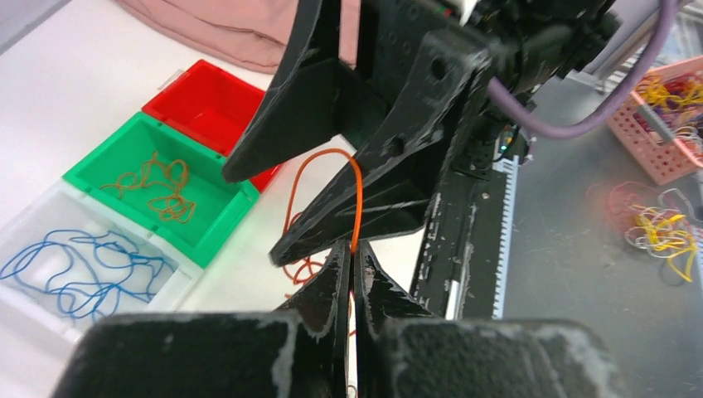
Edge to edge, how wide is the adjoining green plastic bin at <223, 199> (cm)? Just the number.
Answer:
12.0
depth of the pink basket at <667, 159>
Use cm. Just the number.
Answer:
63.6
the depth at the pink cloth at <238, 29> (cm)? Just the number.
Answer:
63.6
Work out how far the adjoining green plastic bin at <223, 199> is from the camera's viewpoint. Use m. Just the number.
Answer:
0.499
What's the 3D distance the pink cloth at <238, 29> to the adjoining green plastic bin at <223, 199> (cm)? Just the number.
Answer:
33.4
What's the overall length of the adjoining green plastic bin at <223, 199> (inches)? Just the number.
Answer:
7.2
